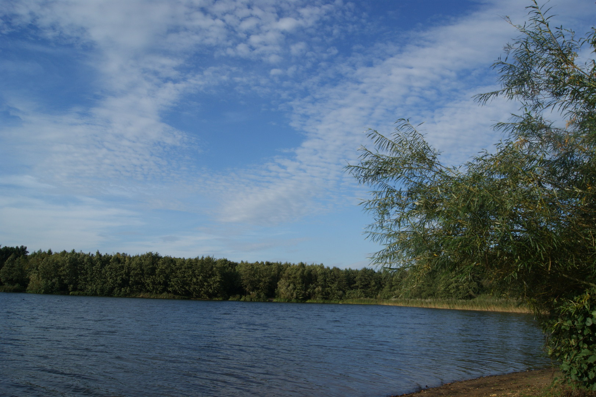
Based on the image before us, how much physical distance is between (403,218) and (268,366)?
522 inches

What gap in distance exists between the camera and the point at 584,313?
6.97 m

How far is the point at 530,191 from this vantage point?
6711mm

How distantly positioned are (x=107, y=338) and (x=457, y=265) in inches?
972

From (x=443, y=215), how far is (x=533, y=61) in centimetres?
428

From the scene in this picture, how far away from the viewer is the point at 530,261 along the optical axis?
21.0 ft

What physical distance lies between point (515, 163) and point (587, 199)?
1454 millimetres

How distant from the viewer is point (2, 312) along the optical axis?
36.8m

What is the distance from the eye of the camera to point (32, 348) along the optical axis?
1980 centimetres

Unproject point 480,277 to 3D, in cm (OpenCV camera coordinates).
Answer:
(431, 187, 848)

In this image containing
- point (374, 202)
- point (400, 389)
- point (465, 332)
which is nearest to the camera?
point (374, 202)

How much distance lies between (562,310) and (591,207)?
211 cm

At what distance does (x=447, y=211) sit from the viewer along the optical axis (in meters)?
6.98

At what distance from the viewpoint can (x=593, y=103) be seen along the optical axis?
273 inches

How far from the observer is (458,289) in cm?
5459

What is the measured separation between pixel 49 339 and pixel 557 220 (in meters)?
27.6

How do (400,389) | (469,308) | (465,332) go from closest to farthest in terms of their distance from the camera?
(400,389) → (465,332) → (469,308)

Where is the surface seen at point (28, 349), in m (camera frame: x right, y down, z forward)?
(-14.80, 8.27, 19.67)

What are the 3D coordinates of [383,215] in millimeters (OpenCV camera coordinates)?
(2001, 391, 8367)

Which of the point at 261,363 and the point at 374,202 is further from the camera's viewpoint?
the point at 261,363

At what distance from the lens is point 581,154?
711cm

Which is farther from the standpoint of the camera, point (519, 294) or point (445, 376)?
point (445, 376)

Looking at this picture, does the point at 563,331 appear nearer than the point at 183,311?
Yes
